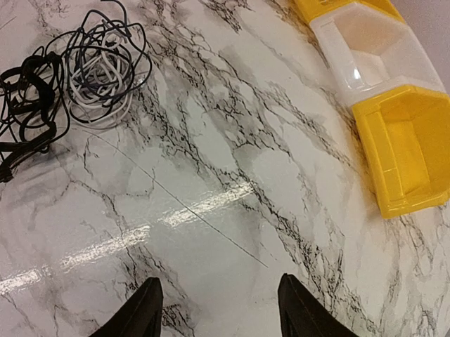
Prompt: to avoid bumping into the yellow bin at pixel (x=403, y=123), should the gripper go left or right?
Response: left

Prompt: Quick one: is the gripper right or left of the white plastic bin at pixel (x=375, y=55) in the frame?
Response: left

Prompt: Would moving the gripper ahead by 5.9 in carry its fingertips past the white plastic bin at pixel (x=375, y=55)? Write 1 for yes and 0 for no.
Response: 0

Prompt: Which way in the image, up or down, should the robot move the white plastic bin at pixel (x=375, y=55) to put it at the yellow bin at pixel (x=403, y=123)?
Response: down

